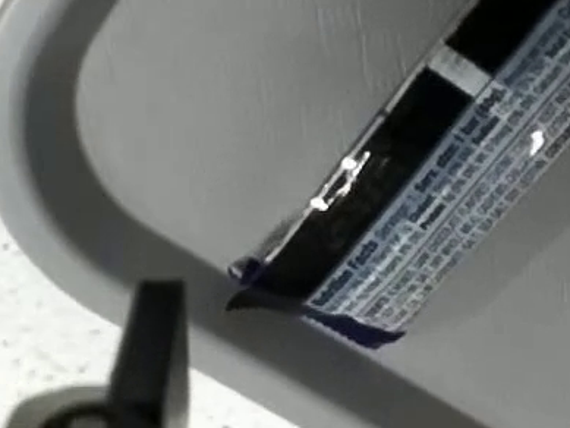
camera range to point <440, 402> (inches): 11.5
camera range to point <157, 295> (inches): 5.9
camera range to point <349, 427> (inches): 10.9
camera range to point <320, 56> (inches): 9.6
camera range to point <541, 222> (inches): 10.4
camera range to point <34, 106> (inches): 9.5
